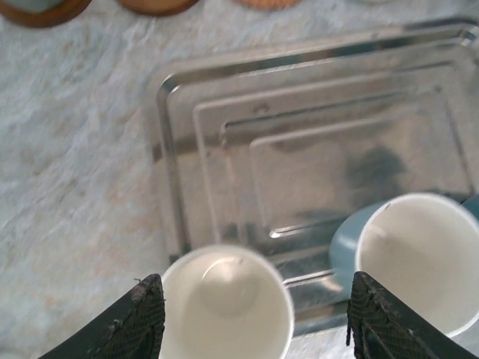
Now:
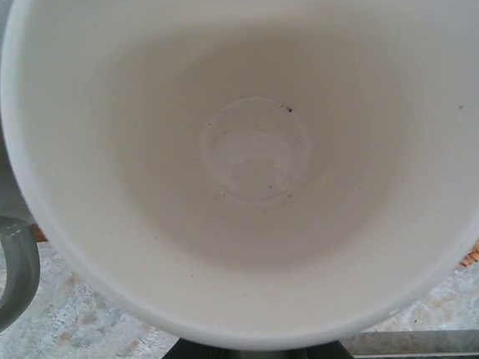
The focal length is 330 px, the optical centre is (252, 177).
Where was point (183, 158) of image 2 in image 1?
out of view
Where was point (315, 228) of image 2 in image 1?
out of view
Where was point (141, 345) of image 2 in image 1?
[113, 75]
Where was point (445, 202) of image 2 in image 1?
out of view
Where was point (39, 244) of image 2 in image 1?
[43, 32]
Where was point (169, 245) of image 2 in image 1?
out of view
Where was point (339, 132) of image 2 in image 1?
out of view
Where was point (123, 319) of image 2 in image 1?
[100, 63]
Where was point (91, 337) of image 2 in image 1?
[82, 76]
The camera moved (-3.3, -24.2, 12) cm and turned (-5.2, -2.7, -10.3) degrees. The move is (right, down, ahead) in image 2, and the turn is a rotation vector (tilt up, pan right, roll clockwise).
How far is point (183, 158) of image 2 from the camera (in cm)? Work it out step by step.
Same point in image 1: out of view, so can't triangulate
Depth by eye ~ 12.4 cm
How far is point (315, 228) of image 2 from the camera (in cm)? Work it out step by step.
Same point in image 1: out of view, so can't triangulate
Depth by eye ~ 9.3 cm
